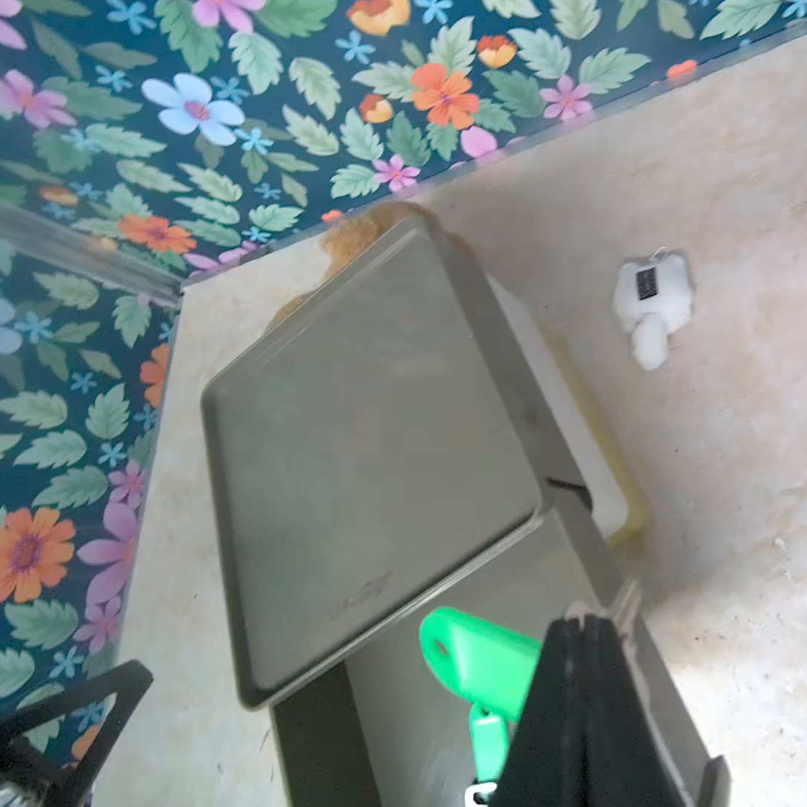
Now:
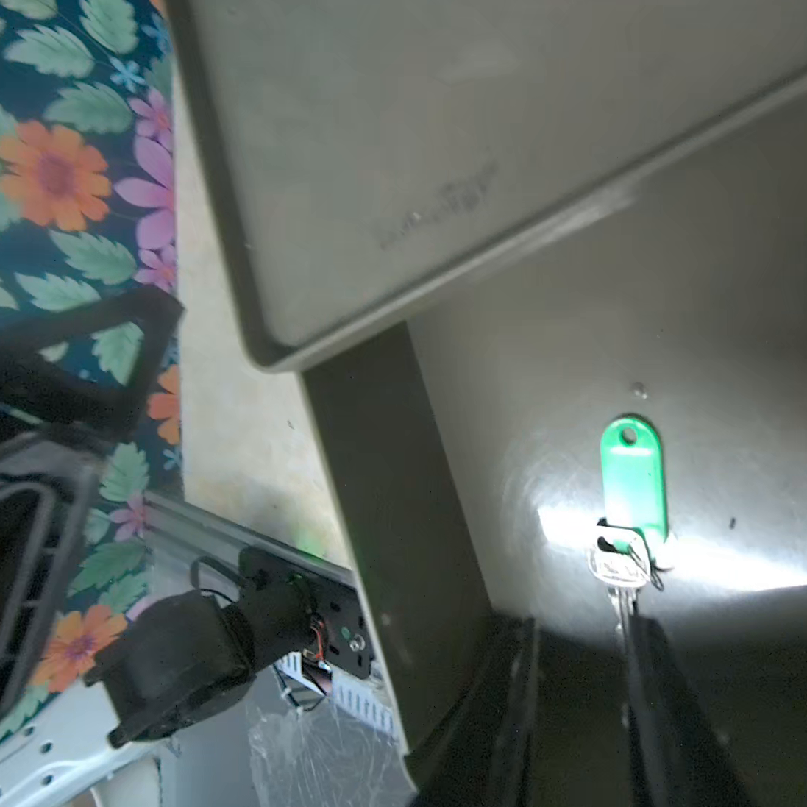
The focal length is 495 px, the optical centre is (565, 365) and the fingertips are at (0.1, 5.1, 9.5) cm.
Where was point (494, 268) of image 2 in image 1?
[390, 626]
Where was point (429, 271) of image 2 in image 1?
[356, 632]
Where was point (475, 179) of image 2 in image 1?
[381, 579]
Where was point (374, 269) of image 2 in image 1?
[324, 633]
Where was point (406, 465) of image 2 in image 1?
[341, 770]
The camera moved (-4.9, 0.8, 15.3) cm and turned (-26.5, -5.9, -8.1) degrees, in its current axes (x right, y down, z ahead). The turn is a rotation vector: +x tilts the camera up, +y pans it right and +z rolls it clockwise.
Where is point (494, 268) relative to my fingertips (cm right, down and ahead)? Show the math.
In image 1: (390, 626)
Lens distortion: small, but non-square pixels can throw off triangulation
Depth ≈ 12.0 cm
Right of the camera ≈ -1.7 cm
Down from the camera ≈ -2.2 cm
From the fingertips = (right, down, depth) − fingertips = (-1.7, -2.2, 12.0) − (0.1, 5.1, 9.5) = (-1.8, -7.3, 2.5) cm
Between the fingers? no
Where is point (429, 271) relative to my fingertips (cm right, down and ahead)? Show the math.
In image 1: (356, 632)
Lens distortion: small, but non-square pixels can throw off triangulation
Depth ≈ 12.9 cm
Right of the camera ≈ -3.6 cm
Down from the camera ≈ -2.3 cm
From the fingertips = (right, down, depth) − fingertips = (-3.6, -2.3, 12.9) − (0.1, 5.1, 9.5) = (-3.7, -7.4, 3.4) cm
Between the fingers? no
